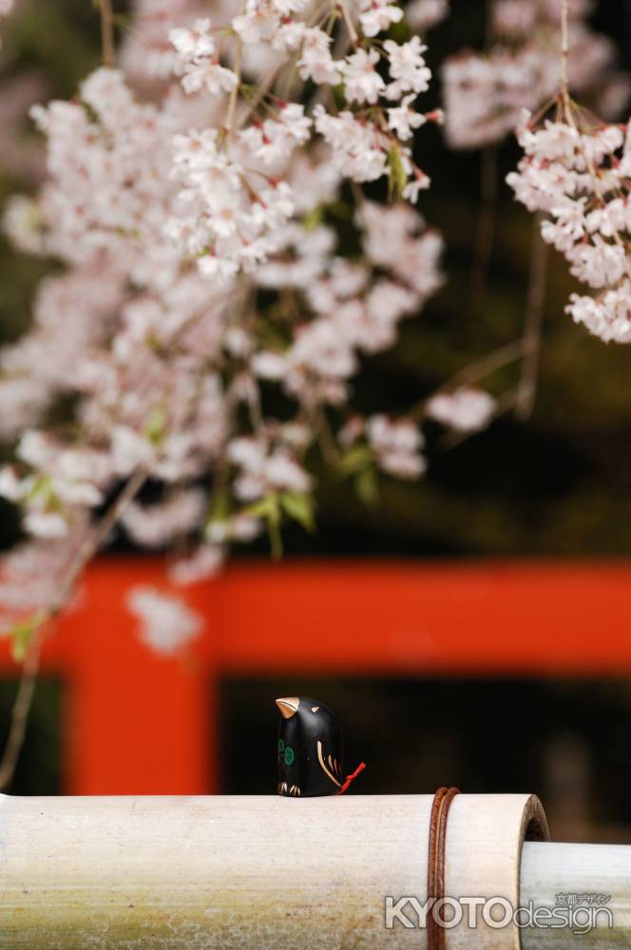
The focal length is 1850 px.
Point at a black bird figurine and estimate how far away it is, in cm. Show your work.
Pixel: (310, 750)
Endpoints: (298, 696), (319, 794)
Apparent span = sqrt((319 - 298)^2 + (794 - 696)^2) = 100 px
Real span: about 4.7 cm
Depth = focal length * real span / apparent span = 1850 * 4.7 / 100 = 87.0 cm
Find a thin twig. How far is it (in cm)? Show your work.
Pixel: (532, 325)
Endpoints: (525, 420), (540, 217)
Apparent span = sqrt((540 - 525)^2 + (420 - 217)^2) = 204 px
Real span: about 13.8 cm
Depth = focal length * real span / apparent span = 1850 * 13.8 / 204 = 125.1 cm
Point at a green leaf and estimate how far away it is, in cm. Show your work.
Pixel: (271, 519)
Endpoints: (263, 498), (280, 557)
Apparent span = sqrt((280 - 263)^2 + (557 - 498)^2) = 61 px
Real span: about 3.5 cm
Depth = focal length * real span / apparent span = 1850 * 3.5 / 61 = 106.1 cm
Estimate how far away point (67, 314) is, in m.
1.532
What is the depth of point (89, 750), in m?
1.793
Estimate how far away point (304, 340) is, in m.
1.268
